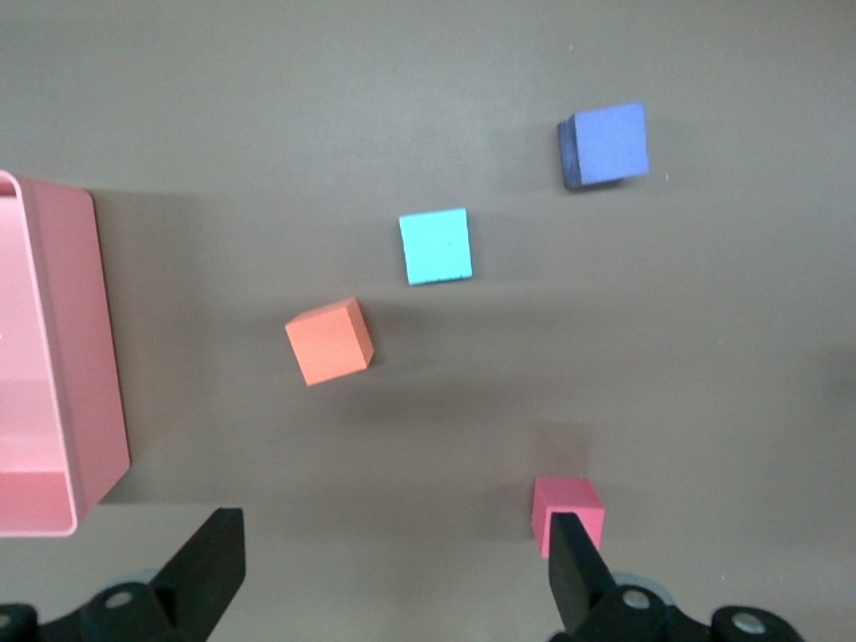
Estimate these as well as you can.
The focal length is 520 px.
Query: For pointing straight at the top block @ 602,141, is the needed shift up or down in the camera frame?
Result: Up
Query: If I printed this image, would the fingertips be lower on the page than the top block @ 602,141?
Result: Yes
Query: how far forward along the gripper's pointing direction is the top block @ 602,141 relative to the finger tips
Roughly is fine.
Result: 29 centimeters
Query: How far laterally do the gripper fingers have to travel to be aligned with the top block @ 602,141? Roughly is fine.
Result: Right 15 centimeters
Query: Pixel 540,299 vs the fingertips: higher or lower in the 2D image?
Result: Higher
